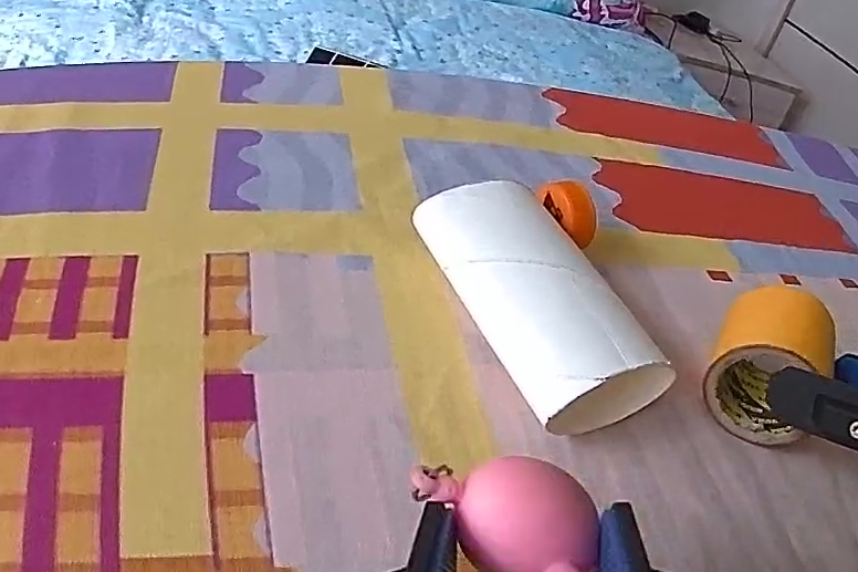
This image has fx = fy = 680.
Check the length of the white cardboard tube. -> 10.3 centimetres.
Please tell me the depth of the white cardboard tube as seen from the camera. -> 21.1 centimetres.
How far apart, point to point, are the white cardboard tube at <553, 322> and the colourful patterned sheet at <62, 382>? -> 15.5 centimetres.
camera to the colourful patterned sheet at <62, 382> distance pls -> 17.1 centimetres.
